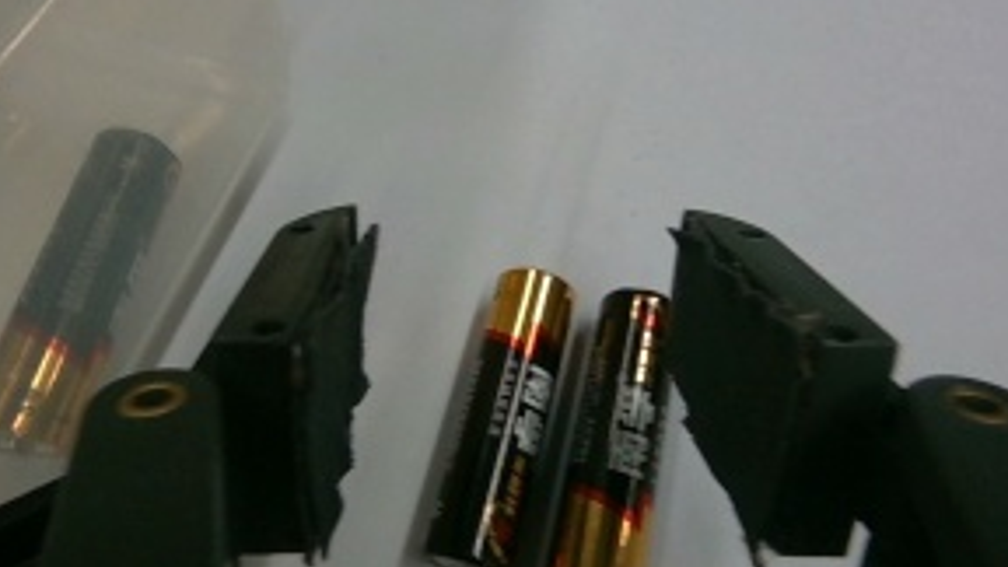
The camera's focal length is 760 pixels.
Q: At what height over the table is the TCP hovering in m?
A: ~0.026 m.
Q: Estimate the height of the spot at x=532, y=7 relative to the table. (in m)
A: ~0.000 m.
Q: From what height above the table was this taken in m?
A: ~0.127 m.
